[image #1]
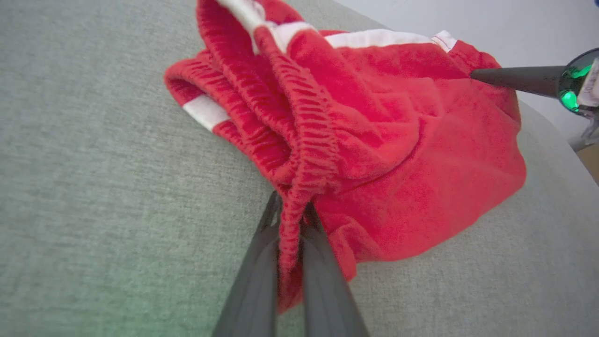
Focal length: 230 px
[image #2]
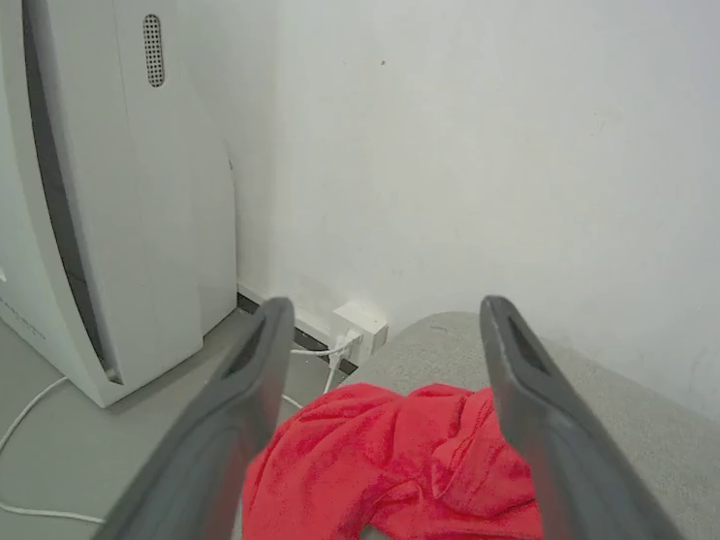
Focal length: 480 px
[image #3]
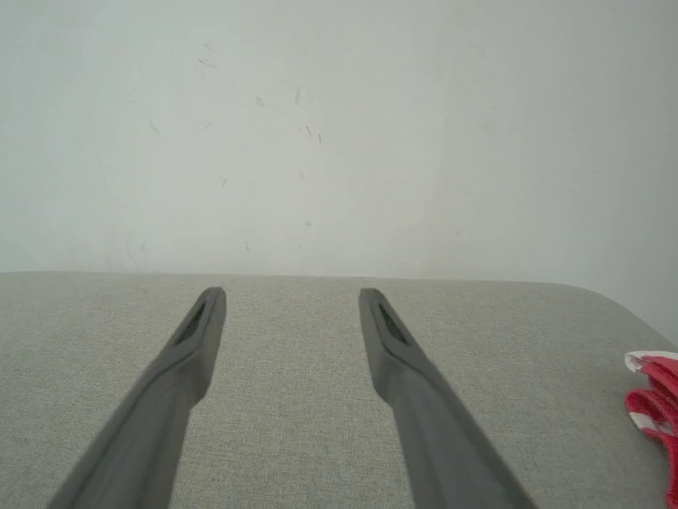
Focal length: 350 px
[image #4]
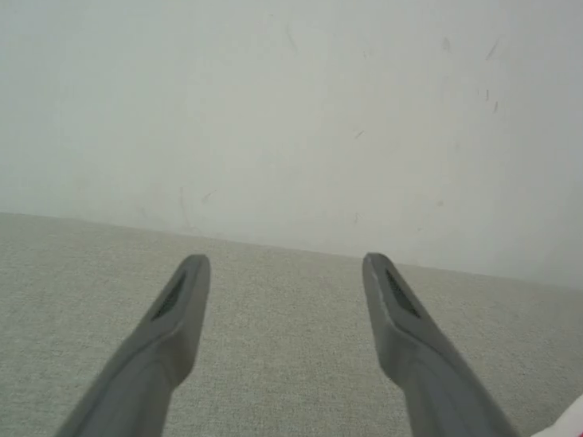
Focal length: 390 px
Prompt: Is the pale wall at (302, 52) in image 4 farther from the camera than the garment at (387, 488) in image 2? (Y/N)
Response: Y.

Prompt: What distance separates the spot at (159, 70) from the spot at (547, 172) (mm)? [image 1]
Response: 379

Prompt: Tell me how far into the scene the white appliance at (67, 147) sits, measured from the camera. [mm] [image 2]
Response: 590

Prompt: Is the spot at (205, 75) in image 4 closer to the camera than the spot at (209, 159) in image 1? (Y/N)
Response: N.

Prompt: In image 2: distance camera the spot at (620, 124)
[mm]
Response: 508

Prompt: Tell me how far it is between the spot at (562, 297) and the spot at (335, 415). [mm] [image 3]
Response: 380

